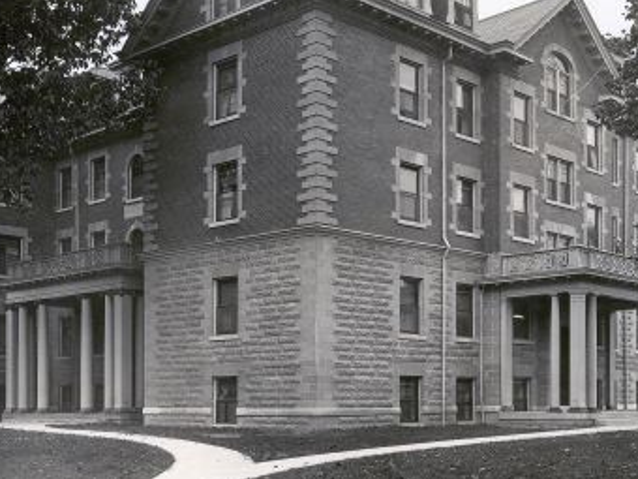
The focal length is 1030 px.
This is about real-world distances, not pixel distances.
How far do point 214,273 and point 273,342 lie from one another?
347 centimetres

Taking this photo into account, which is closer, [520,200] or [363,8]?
[363,8]

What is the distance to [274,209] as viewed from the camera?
98.5 ft

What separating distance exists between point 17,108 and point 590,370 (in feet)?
62.2

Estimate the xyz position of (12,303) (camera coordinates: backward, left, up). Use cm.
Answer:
(-4242, 1247, -259)

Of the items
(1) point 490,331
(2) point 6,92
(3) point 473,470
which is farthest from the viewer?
(1) point 490,331

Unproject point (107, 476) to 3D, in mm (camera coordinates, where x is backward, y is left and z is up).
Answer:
(-18009, 3636, -4074)

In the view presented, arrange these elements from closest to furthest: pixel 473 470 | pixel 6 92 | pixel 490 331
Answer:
1. pixel 473 470
2. pixel 6 92
3. pixel 490 331

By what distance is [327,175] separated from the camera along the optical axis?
1140 inches

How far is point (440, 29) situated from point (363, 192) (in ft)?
20.3

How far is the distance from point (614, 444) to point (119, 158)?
25.6m

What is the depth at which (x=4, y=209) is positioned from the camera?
1833 inches

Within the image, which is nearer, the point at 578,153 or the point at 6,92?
the point at 6,92

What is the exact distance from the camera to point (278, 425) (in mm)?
28792

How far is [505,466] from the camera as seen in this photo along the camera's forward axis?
17701 millimetres

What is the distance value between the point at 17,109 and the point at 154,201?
22.6 feet

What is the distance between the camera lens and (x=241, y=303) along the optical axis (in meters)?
30.6

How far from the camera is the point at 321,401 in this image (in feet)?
92.5

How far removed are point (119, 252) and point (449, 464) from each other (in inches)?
863

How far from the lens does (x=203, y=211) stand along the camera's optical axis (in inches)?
1280

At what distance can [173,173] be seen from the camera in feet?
111

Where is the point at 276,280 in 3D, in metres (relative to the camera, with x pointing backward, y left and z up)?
(-29.63, 1.21, -1.18)

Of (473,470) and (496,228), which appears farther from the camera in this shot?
(496,228)
